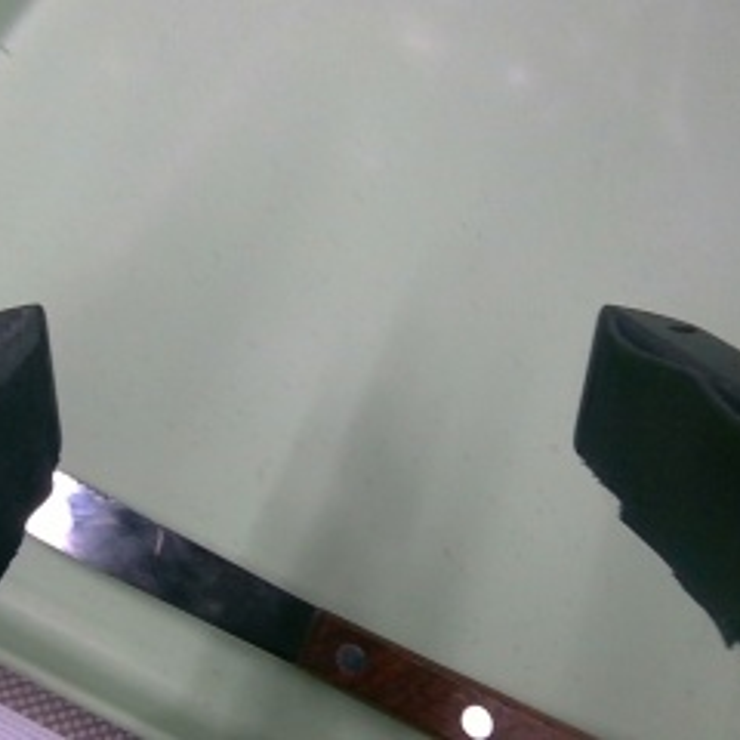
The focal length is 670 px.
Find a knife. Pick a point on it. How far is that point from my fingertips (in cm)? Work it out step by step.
Where the fingertips would meet: pixel (334, 382), depth ~ 11.2 cm
Knife: pixel (84, 522), depth ~ 15.8 cm
Ahead = object depth - fingertip depth = 15.8 - 11.2 = 4.6 cm
Right of the fingertips ~ -5.5 cm
Down from the fingertips ~ 3.4 cm
Distance = sqrt(ahead**2 + right**2 + down**2) = sqrt(4.6**2 + (-5.5)**2 + 3.4**2) = 7.9 cm
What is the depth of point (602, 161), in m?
0.198
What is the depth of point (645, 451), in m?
0.086
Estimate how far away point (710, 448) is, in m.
0.076
